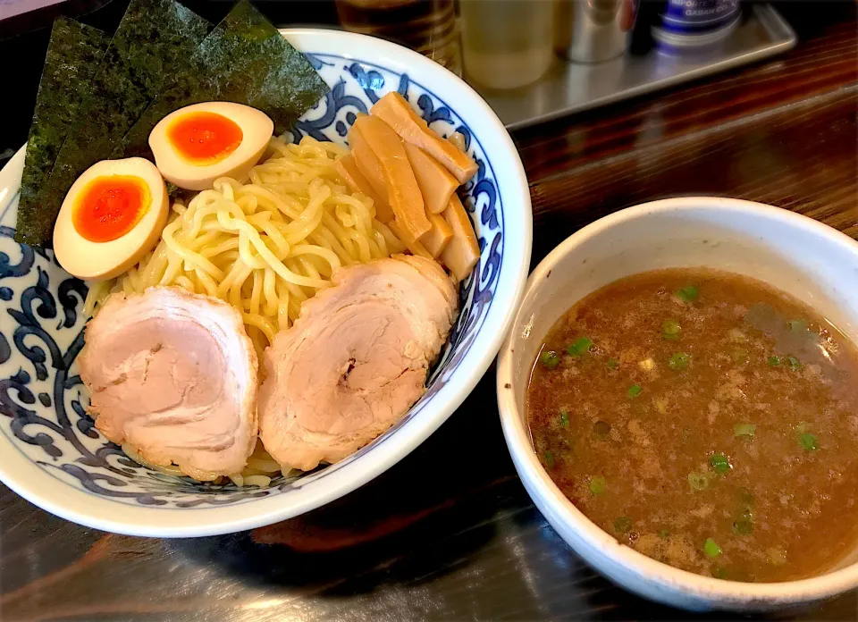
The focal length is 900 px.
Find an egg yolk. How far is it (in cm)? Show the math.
Pixel: (111, 207)
Edge pixels: (75, 229), (147, 185)
Size in pixels = √((147 - 75)² + (229 - 185)²) = 84 px
Actual size ≈ 3.4 cm
Depth = focal length · actual size / size in pixels = 900 · 3.4 / 84 = 36.4 cm
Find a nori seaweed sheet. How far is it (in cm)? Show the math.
Pixel: (56, 113)
Edge pixels: (19, 240), (81, 24)
Size in pixels = √((81 - 19)² + (240 - 24)²) = 225 px
Actual size ≈ 9.3 cm
Depth = focal length · actual size / size in pixels = 900 · 9.3 / 225 = 37.2 cm
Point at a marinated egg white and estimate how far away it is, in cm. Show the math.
Pixel: (111, 218)
Edge pixels: (69, 273), (153, 164)
Size in pixels = √((153 - 69)² + (273 - 164)²) = 138 px
Actual size ≈ 5.5 cm
Depth = focal length · actual size / size in pixels = 900 · 5.5 / 138 = 35.9 cm
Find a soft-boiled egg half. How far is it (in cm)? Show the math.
Pixel: (209, 143)
Edge pixels: (155, 156), (273, 128)
Size in pixels = √((273 - 155)² + (156 - 128)²) = 121 px
Actual size ≈ 5.1 cm
Depth = focal length · actual size / size in pixels = 900 · 5.1 / 121 = 37.9 cm
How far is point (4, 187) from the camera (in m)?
0.355
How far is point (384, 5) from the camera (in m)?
0.410
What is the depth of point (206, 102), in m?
0.384
